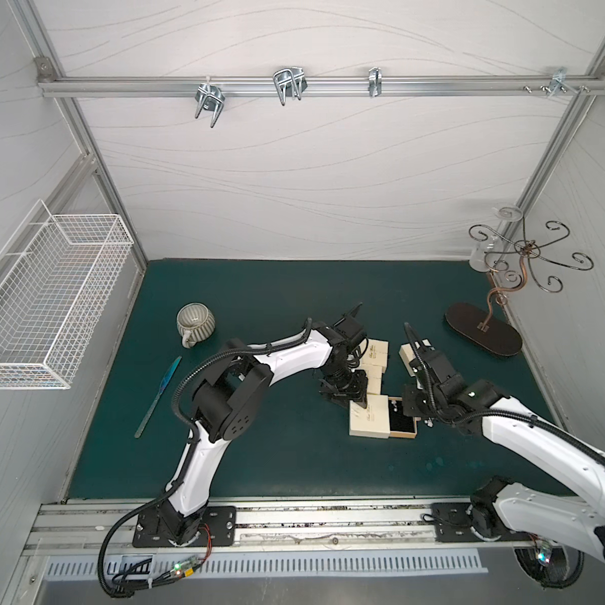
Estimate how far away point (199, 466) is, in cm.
58.3
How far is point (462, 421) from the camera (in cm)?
58.7
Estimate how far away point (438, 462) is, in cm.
83.7
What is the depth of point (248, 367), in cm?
58.0
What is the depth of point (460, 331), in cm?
105.1
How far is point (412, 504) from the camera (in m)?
0.788
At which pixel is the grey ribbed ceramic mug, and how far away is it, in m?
(195, 319), 1.074 m
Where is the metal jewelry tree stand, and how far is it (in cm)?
(514, 252), 82.4 cm
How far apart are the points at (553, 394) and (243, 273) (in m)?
0.973
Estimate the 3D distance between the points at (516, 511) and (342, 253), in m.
0.840
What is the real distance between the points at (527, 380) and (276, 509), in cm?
72.3
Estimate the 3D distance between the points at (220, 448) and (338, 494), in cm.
34.8
